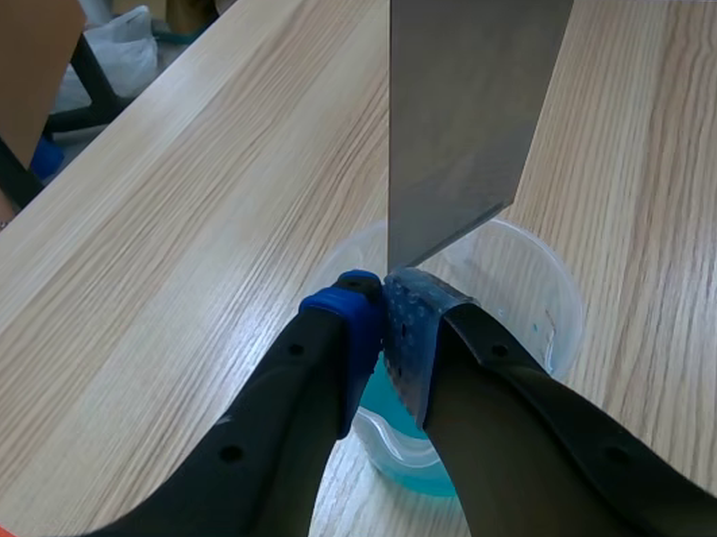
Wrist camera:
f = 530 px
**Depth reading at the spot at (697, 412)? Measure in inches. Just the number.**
9.2

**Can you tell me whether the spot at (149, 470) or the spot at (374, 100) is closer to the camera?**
spot at (149, 470)

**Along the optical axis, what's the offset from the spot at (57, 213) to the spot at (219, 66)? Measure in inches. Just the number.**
3.8

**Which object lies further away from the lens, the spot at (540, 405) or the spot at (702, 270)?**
spot at (702, 270)

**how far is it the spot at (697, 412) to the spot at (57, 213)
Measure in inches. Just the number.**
15.9

